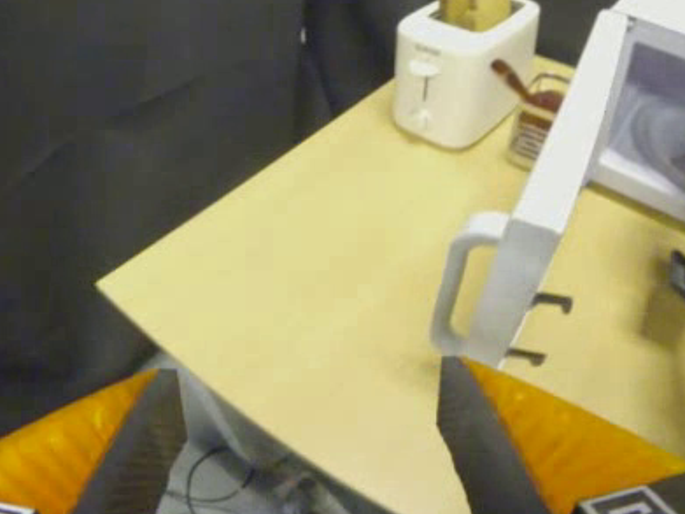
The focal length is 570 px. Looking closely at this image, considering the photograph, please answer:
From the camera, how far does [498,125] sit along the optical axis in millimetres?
781

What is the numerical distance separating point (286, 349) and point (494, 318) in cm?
22.1

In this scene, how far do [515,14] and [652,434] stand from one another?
2.064 feet

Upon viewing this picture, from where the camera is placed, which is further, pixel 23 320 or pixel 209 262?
pixel 23 320

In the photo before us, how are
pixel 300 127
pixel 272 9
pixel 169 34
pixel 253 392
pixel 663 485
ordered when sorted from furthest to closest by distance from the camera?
pixel 300 127 > pixel 272 9 > pixel 169 34 > pixel 253 392 > pixel 663 485

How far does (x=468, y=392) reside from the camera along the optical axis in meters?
0.142

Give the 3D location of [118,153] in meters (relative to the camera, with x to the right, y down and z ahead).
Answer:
(-0.385, -0.190, 0.887)

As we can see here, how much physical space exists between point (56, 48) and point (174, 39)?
21.6 cm

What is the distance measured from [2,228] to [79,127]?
0.233 m

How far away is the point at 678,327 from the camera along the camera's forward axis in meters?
0.528

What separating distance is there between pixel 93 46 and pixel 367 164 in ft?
1.537

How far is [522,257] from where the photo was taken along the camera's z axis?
1.061ft

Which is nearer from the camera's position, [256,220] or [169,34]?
[256,220]

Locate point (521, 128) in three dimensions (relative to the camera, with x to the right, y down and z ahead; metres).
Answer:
(0.238, -0.182, 0.690)

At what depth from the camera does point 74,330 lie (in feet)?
3.370

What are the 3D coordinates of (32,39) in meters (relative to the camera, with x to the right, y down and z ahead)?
(-0.447, -0.333, 0.651)

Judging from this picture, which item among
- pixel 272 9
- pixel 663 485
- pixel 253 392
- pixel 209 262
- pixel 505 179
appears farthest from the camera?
pixel 272 9

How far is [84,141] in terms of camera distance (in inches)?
32.41

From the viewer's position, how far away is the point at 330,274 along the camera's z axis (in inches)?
23.37

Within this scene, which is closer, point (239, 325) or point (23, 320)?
point (239, 325)

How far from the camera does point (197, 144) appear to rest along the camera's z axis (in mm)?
1013

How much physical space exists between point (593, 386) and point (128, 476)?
485 millimetres

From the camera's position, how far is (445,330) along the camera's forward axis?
0.449 metres
